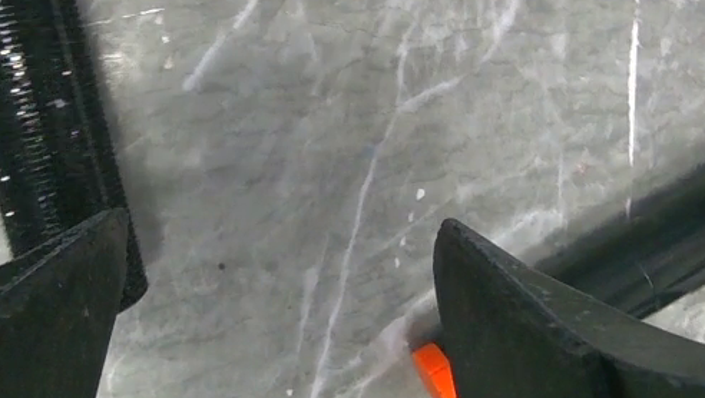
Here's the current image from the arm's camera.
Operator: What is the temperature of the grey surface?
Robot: The temperature of the surface cannot be determined from the photo.
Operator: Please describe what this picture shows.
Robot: The picture shows a grey, white-veined surface viewed between two dark gripper fingers, with a ribbed black object at the upper left, a smooth dark bar at the right, and a small bright orange piece near the bottom.
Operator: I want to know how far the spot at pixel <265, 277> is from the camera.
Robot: Approx. 9.5 in.
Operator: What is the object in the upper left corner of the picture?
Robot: It is a long black object with a ribbed, shiny texture.
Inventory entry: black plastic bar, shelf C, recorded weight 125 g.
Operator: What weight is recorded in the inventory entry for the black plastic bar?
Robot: The recorded weight is 125 g.
